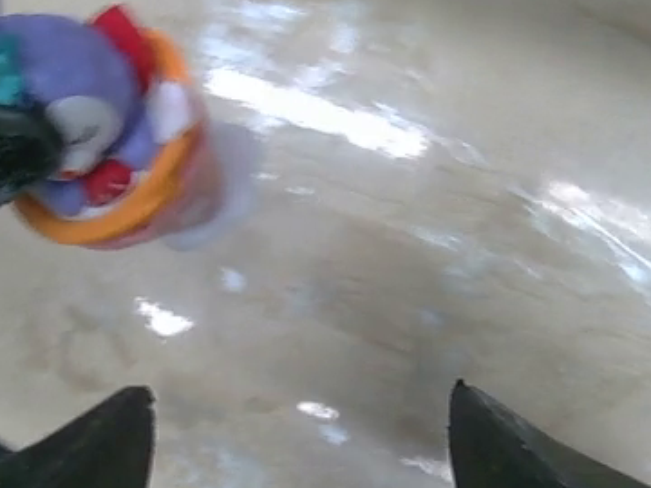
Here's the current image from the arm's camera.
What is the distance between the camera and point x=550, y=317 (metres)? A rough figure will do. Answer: 0.23 m
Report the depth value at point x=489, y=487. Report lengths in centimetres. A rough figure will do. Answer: 11 cm
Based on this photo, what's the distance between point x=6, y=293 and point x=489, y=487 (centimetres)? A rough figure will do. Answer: 26 cm
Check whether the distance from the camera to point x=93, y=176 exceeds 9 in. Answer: no
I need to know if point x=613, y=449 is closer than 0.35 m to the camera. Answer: yes
